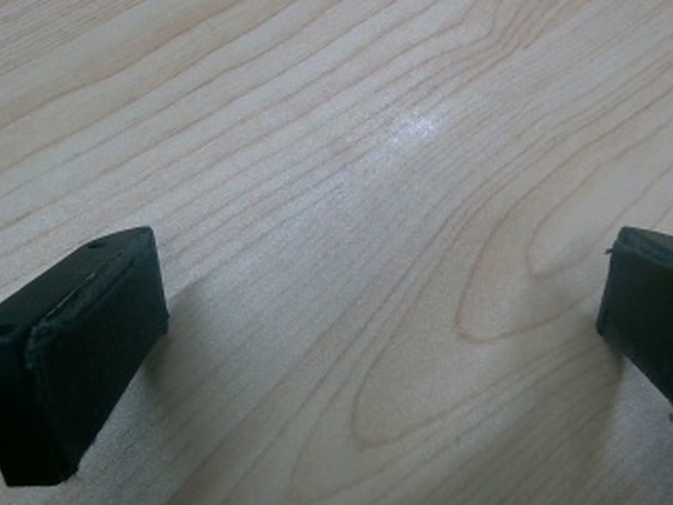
When the spot at (669, 59) and the spot at (345, 268) are compared by camera distance, the farther is the spot at (669, 59).
The distance from the camera to the spot at (30, 163) exceeds that to the spot at (617, 259) by 3.4 centimetres.
Looking through the camera, the spot at (409, 32) is about 12.9 centimetres away.
The camera is separated from the spot at (596, 57) by 12.5 centimetres.
Relative to the camera, the spot at (125, 24) sits at a depth of 13.2 centimetres.
